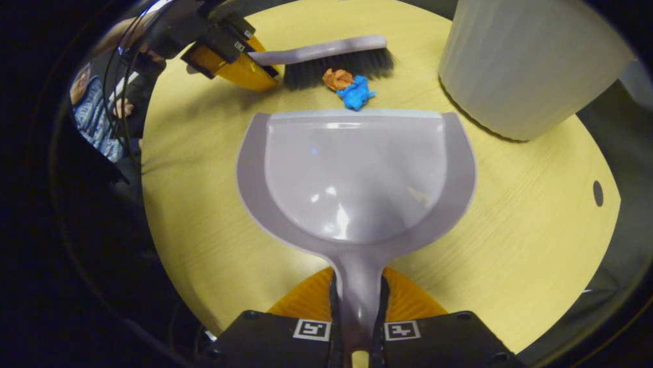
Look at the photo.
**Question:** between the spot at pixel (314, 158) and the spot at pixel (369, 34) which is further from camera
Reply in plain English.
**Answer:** Of the spot at pixel (314, 158) and the spot at pixel (369, 34), the one with the larger depth is the spot at pixel (369, 34).

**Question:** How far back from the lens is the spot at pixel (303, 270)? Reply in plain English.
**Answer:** The distance from the camera to the spot at pixel (303, 270) is 19.3 cm.

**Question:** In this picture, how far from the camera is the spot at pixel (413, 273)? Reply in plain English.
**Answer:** Relative to the camera, the spot at pixel (413, 273) sits at a depth of 17.2 cm.

